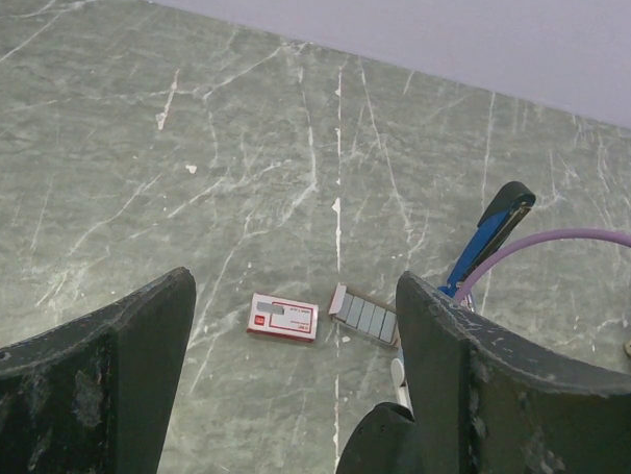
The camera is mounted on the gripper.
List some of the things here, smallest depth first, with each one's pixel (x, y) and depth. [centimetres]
blue and black stapler: [513, 201], 42.9 cm
red and white box: [273, 316], 45.1 cm

